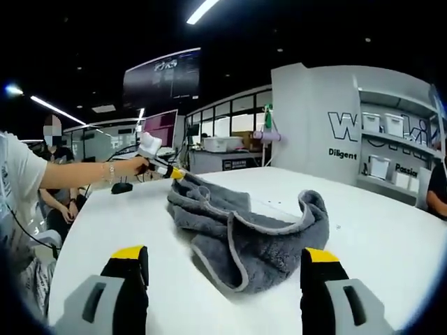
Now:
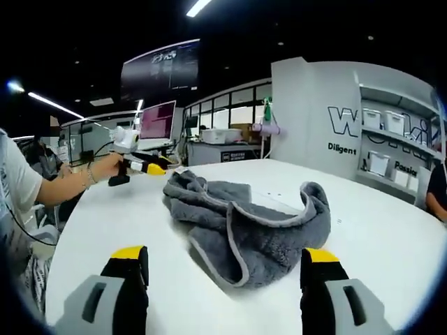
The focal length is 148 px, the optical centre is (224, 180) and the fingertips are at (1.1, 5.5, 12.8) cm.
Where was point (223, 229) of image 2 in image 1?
[225, 238]
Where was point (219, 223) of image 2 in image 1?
[221, 231]
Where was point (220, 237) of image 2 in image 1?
[221, 245]
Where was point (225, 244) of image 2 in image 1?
[227, 251]
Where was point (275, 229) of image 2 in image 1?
[274, 237]
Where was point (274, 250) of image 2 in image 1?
[273, 257]
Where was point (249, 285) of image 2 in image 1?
[249, 289]
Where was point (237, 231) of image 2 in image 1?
[238, 239]
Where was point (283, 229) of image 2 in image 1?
[282, 236]
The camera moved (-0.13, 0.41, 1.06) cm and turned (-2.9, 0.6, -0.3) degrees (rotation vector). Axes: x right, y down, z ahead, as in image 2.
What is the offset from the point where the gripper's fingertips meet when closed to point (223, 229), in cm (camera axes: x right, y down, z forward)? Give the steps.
Match in image 1: (225, 238)
Lens distortion: small
Corrected for the turn = (225, 238) rotated by (2.9, -0.6, 0.3) degrees = (223, 230)
Parallax in y = 230 - 229 = 1 px, too small to triangulate
Depth by eye ≈ 21.5 cm
Right of the camera ≈ -0.1 cm
Down from the camera ≈ 7.5 cm
Offset = (right, down, depth) - fingertips = (-0.1, 7.5, 21.5) - (1.1, 5.5, 12.8) = (-1.2, 2.0, 8.7) cm
Between the fingers? no
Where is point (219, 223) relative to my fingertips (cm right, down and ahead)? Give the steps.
Match in image 1: (221, 231)
Lens distortion: small
Corrected for the turn = (221, 231) rotated by (2.9, -0.6, 0.3) degrees = (219, 223)
Parallax in x = 219 - 219 = 0 px, too small to triangulate
Depth by eye ≈ 21.9 cm
Right of the camera ≈ -0.8 cm
Down from the camera ≈ 6.6 cm
Offset = (right, down, depth) - fingertips = (-0.8, 6.6, 21.9) - (1.1, 5.5, 12.8) = (-1.9, 1.1, 9.1) cm
Between the fingers? no
